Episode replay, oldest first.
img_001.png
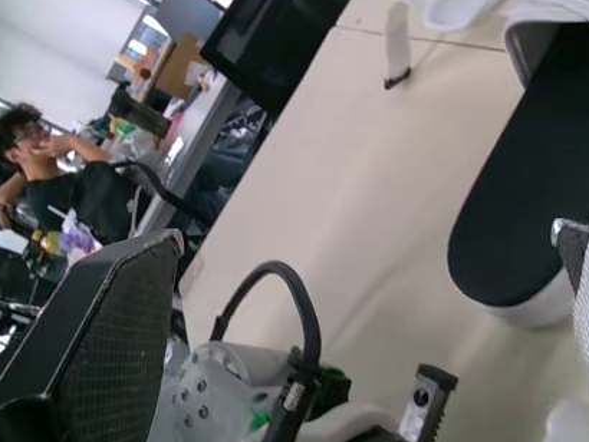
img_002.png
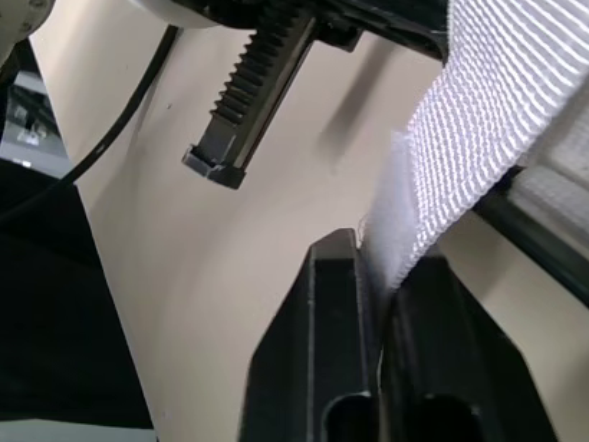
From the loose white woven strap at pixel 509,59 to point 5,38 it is 7 inches.
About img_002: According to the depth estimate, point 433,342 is 3 inches from the camera.
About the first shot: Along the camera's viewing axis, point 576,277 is 4 inches out.
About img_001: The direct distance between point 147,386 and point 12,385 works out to 1 inch.
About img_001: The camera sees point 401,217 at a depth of 14 inches.
